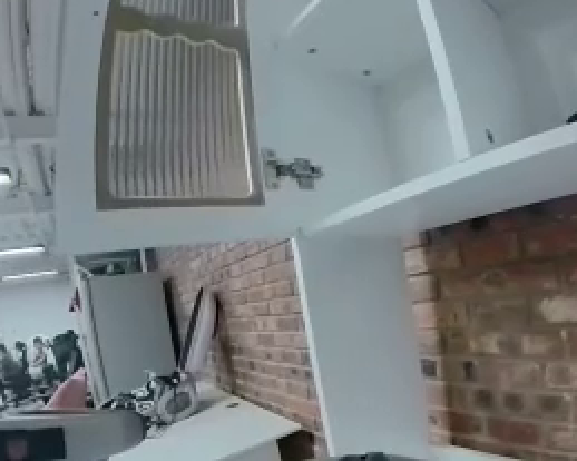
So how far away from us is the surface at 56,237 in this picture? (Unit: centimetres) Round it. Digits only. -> 35
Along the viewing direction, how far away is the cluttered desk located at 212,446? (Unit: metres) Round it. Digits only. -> 0.99
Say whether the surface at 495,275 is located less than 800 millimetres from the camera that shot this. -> Yes.
